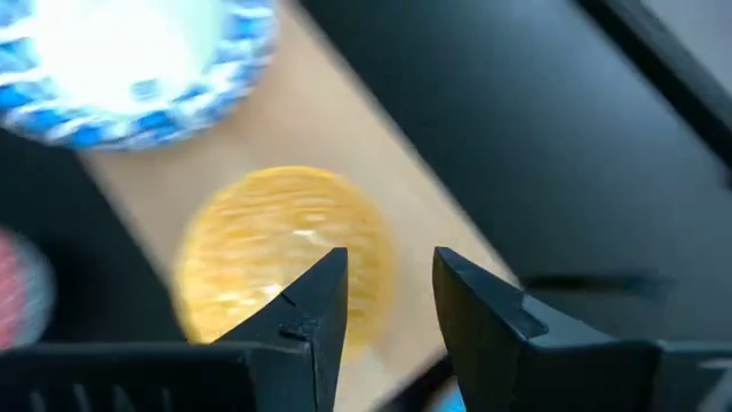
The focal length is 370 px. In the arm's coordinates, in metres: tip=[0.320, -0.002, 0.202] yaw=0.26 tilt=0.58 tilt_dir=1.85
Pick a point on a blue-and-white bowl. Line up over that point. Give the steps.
Blue-and-white bowl: at (128, 70)
Where the gripper would land: (385, 279)
Error right in the image ≈ -0.181 m
Error up in the image ≈ 0.145 m
Image right, in the arm's axes = (cos(yaw), sin(yaw)) = (cos(0.26), sin(0.26)) = (0.966, 0.257)
Image up, in the arm's axes = (-sin(yaw), cos(yaw)) = (-0.257, 0.966)
Move = error right × image right + error up × image up = -0.181 × (0.966, 0.257) + 0.145 × (-0.257, 0.966) = (-0.212, 0.094) m
New position = tip + move = (0.320, -0.002) + (-0.212, 0.094) = (0.108, 0.092) m
Length of the move = √((-0.212)² + 0.094²) = 0.232 m
Lined up already (within 0.02 m)? 0.232 ≥ 0.02, so no
